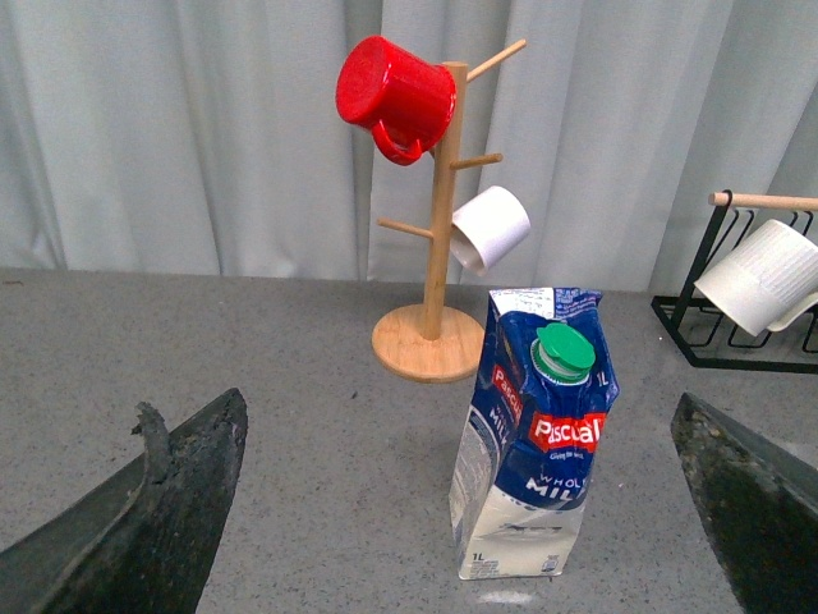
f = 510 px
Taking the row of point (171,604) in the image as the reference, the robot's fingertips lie above it.
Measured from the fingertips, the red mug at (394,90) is 323 millimeters away.
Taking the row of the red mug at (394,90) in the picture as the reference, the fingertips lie below it.
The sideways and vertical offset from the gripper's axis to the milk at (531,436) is 54 millimeters to the right and 120 millimeters down.
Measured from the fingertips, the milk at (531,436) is 177 millimeters away.
